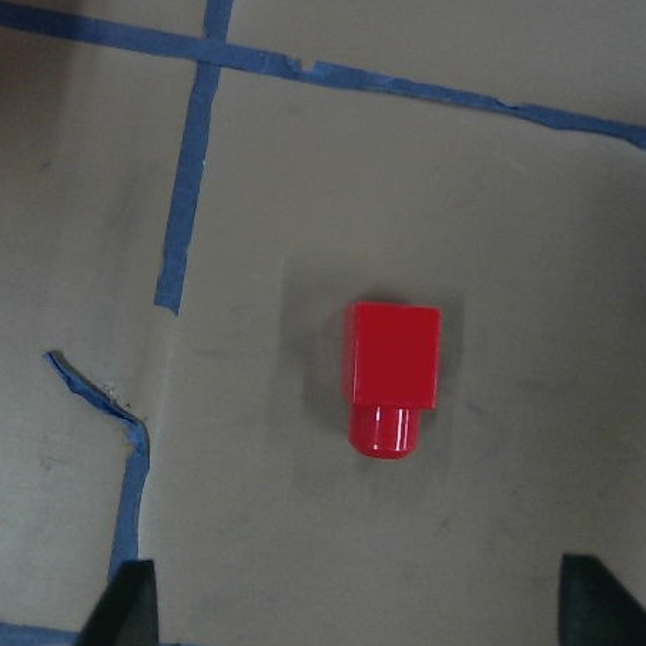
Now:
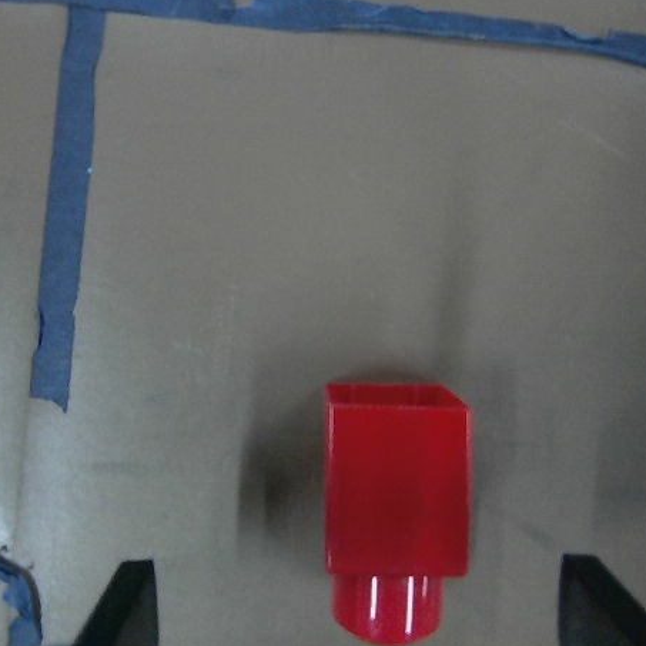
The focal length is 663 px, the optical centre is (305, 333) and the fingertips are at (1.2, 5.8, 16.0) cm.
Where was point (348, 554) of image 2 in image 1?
[365, 391]
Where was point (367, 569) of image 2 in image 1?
[375, 401]
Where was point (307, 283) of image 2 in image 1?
[336, 242]
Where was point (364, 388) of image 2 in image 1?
[375, 300]
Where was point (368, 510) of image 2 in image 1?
[378, 364]
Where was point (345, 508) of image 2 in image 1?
[365, 363]
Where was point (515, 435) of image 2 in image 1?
[462, 344]
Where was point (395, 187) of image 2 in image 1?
[393, 187]
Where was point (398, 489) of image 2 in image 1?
[396, 353]
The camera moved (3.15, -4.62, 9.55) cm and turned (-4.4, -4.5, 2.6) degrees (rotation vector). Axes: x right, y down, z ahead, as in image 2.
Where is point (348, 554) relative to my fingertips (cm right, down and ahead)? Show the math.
Match in image 1: (365, 391)
Lens distortion: small
Corrected for the turn = (365, 391) rotated by (4.4, 4.5, -2.6) degrees = (419, 336)
Parallax in y = 336 - 554 = -218 px
Pixels from centre = 336 - 333 = 3 px
Depth = (focal length * move down - pixels from centre * move ahead) / parallax = (663 * (-4.62) - 3 * 9.55) / (-218) = (-3063.06 - 28.65) / (-218) = -3091.71 / (-218) = 14.2 cm
Right of the camera = (x - centre x) * depth / focal length = (348 - 305) * 14.2 / 663 = 0.9 cm
Down from the camera = (y - centre y) * depth / focal length = (554 - 333) * 14.2 / 663 = 4.7 cm
Offset = (right, down, depth) - fingertips = (0.9, 4.7, 14.2) - (1.2, 5.8, 16.0) = (-0.3, -1.1, -1.8) cm
Between the fingers? maybe
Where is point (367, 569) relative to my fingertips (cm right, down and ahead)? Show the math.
Match in image 1: (375, 401)
Lens distortion: small
Corrected for the turn = (375, 401) rotated by (4.4, 4.5, -2.6) degrees = (430, 346)
Parallax in y = 346 - 569 = -223 px
Pixels from centre = 346 - 333 = 13 px
Depth = (focal length * move down - pixels from centre * move ahead) / parallax = (663 * (-4.62) - 13 * 9.55) / (-223) = (-3063.06 - 124.15) / (-223) = -3187.21 / (-223) = 14.3 cm
Right of the camera = (x - centre x) * depth / focal length = (367 - 305) * 14.3 / 663 = 1.3 cm
Down from the camera = (y - centre y) * depth / focal length = (569 - 333) * 14.3 / 663 = 5.1 cm
Offset = (right, down, depth) - fingertips = (1.3, 5.1, 14.3) - (1.2, 5.8, 16.0) = (0.1, -0.7, -1.7) cm
Between the fingers? yes
